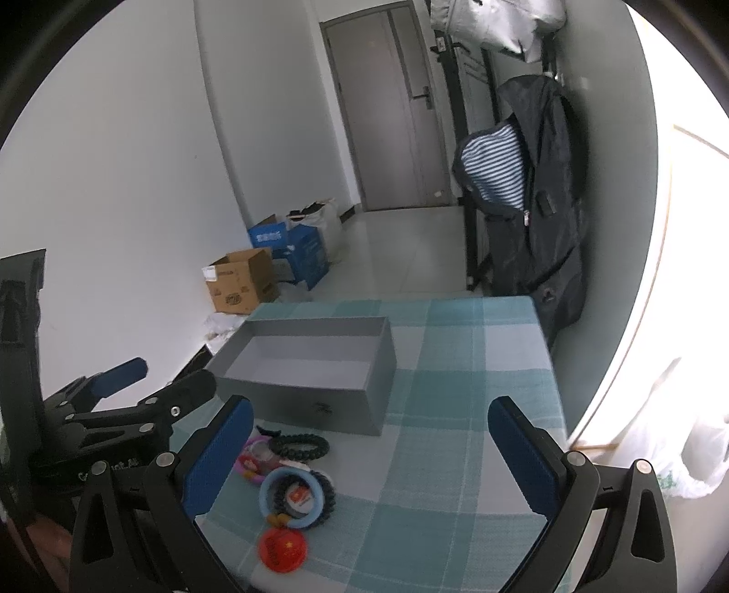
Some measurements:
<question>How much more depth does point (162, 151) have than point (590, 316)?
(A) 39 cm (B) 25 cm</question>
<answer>(A)</answer>
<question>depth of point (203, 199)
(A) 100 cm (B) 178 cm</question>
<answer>(A)</answer>
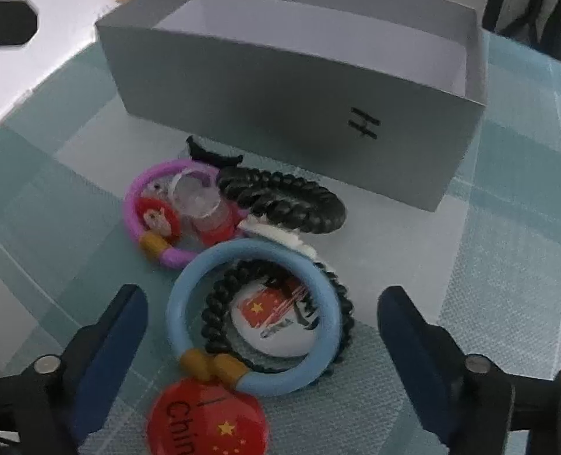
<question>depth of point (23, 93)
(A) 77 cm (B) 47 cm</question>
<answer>(A)</answer>
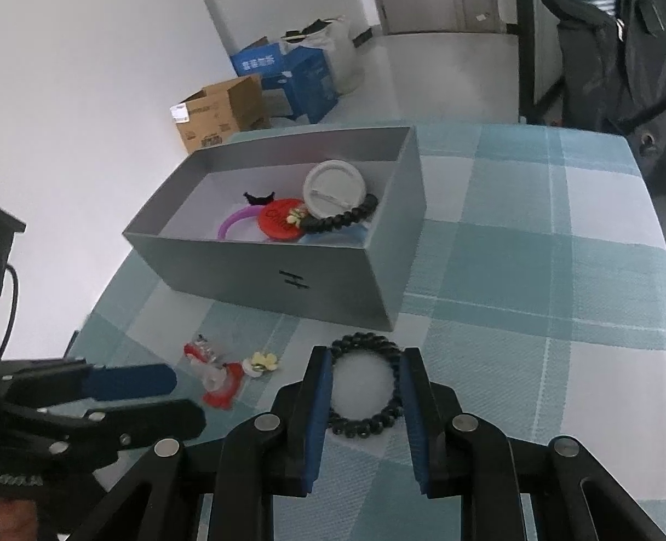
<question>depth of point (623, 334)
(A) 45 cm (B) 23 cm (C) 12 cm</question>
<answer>(C)</answer>
